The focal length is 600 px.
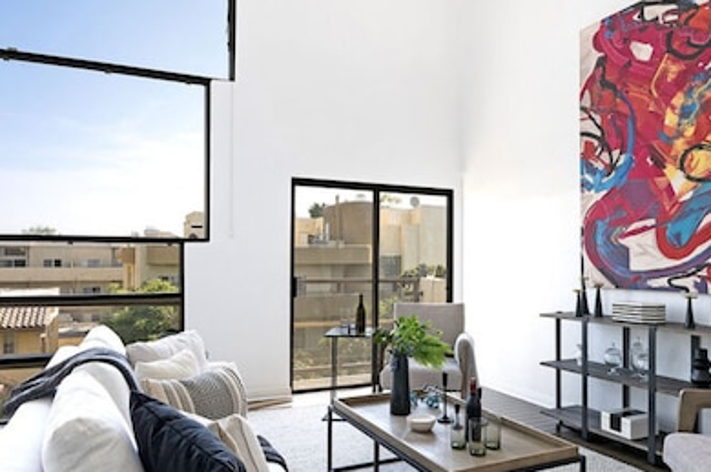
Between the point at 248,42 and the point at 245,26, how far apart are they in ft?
0.49

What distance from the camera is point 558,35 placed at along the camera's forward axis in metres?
5.10

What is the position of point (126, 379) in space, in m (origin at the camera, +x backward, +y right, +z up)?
(-2.73, -1.00, -0.64)

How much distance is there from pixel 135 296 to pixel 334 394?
6.15 feet

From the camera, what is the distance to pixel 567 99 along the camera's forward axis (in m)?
4.97

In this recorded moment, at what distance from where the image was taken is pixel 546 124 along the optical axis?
5.23 meters

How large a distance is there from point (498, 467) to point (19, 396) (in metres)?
1.96

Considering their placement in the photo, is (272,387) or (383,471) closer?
(383,471)

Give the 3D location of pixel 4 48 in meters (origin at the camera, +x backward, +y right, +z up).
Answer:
(-4.93, -2.67, 1.44)

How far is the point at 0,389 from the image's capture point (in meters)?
4.90

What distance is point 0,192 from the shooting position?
4904mm

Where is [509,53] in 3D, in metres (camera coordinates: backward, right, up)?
(-5.74, 1.50, 1.75)

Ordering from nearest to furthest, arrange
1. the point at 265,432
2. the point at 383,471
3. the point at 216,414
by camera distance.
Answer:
the point at 216,414 → the point at 383,471 → the point at 265,432

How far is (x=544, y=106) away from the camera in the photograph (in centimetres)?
526

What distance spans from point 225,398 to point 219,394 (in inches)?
1.2

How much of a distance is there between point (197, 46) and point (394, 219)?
2465mm

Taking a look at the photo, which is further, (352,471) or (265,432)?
(265,432)

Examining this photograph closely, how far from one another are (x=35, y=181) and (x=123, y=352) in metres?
2.37

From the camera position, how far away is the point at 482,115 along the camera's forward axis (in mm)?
6125

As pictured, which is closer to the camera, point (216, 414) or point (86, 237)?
point (216, 414)

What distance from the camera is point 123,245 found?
17.2 ft

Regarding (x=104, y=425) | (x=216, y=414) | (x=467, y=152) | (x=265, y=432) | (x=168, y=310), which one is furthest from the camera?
(x=467, y=152)

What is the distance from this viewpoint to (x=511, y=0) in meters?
5.75
